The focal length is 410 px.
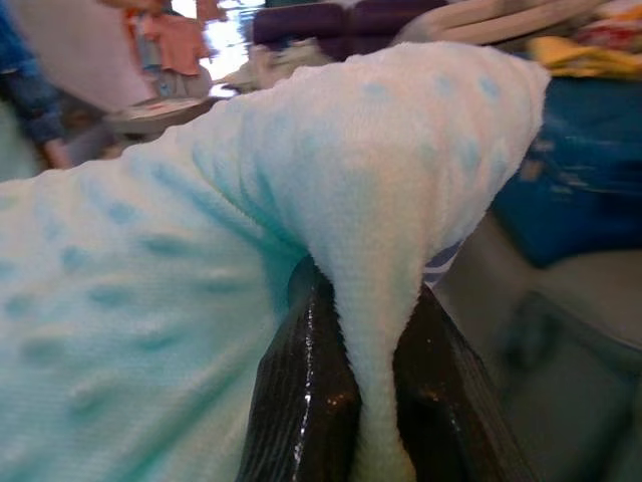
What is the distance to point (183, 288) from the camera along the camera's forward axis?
0.10 m

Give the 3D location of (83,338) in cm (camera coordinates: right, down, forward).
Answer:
(-5.4, 2.3, 9.4)

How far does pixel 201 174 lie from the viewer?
0.397 feet

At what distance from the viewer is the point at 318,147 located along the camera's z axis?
77mm

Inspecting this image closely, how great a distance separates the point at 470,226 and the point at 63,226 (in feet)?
0.38

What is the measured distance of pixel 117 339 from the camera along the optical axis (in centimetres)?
9.4

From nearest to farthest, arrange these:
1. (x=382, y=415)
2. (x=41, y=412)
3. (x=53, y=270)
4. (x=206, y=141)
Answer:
(x=382, y=415), (x=41, y=412), (x=53, y=270), (x=206, y=141)

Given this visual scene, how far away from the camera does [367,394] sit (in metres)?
0.06

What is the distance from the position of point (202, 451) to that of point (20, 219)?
9.2 centimetres

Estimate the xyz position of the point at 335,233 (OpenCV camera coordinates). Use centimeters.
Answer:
(0.2, -0.1, 6.6)

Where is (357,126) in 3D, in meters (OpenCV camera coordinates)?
(0.007, -0.021, 0.077)

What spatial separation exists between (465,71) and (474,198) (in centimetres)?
4.6

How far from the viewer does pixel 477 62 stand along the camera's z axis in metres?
0.14

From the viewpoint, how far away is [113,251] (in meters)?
0.11

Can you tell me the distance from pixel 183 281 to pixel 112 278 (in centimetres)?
1.7

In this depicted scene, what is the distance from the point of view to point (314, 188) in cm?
7.4

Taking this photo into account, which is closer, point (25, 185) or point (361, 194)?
point (361, 194)

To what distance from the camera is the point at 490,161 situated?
112 millimetres

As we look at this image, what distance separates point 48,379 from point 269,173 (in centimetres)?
6.7

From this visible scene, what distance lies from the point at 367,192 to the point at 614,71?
1043 mm

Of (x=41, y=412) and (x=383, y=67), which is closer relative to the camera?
(x=41, y=412)

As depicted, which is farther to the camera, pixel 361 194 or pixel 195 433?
pixel 195 433

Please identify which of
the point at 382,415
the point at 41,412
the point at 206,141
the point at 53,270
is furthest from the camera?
the point at 206,141
